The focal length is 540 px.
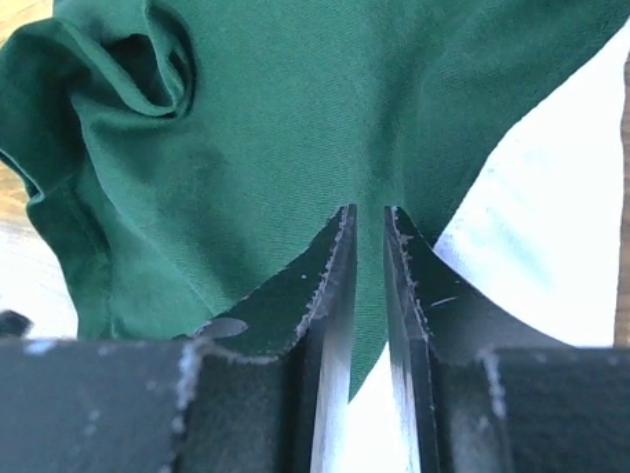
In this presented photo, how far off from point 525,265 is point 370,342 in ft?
0.206

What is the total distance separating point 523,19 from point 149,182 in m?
0.147

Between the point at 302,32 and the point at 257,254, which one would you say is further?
the point at 257,254

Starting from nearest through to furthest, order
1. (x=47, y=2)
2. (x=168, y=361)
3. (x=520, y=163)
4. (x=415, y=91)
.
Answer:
(x=168, y=361) < (x=520, y=163) < (x=415, y=91) < (x=47, y=2)

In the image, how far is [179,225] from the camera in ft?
0.679

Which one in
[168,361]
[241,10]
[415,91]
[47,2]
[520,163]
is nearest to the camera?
[168,361]

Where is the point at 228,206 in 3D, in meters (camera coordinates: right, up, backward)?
(-0.031, 0.011, -0.202)

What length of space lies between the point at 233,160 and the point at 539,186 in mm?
115

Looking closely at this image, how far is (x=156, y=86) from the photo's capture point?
0.700ft

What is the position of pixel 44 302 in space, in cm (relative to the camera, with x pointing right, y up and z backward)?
(-17.3, -4.2, -36.5)

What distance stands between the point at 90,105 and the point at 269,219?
3.61 inches

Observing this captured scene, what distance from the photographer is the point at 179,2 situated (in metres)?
0.188

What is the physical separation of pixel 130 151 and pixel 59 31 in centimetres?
5.4

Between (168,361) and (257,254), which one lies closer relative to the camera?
(168,361)

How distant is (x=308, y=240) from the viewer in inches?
7.24

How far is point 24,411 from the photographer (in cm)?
3.4

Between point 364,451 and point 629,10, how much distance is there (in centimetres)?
15.2

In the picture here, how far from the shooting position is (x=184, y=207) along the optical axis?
20.7cm

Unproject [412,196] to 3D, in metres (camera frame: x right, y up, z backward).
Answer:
(0.028, 0.011, -0.151)

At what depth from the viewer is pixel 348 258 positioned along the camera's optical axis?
0.363 ft

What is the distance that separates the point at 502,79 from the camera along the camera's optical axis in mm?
123

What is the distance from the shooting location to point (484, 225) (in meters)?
0.131

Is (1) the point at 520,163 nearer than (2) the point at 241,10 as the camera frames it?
Yes
